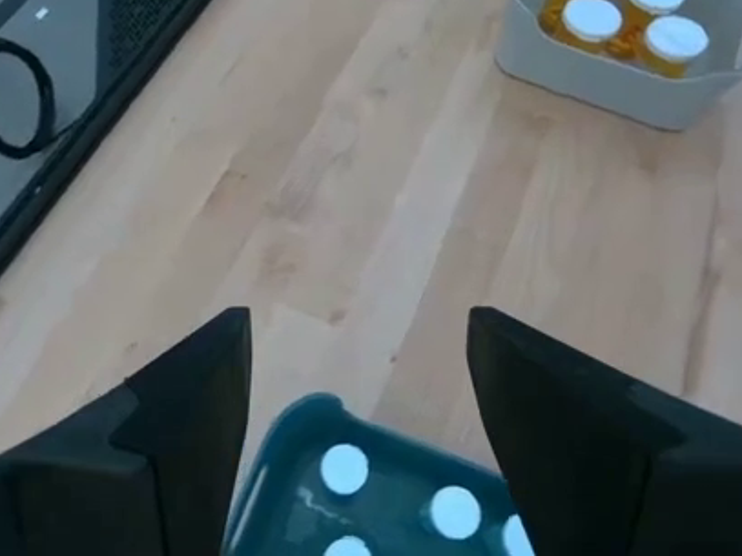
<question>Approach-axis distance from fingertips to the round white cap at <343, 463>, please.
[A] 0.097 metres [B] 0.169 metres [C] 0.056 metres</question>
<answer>B</answer>
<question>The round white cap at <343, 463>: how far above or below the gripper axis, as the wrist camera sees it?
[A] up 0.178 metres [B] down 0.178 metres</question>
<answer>B</answer>
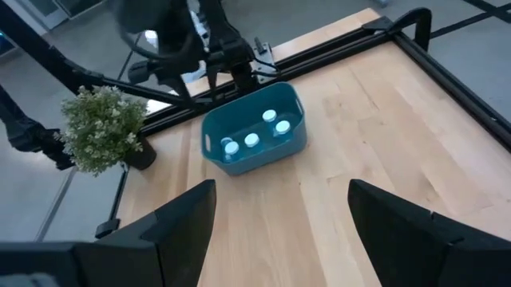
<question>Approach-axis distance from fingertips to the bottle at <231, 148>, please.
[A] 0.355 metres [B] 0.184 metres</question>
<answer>A</answer>
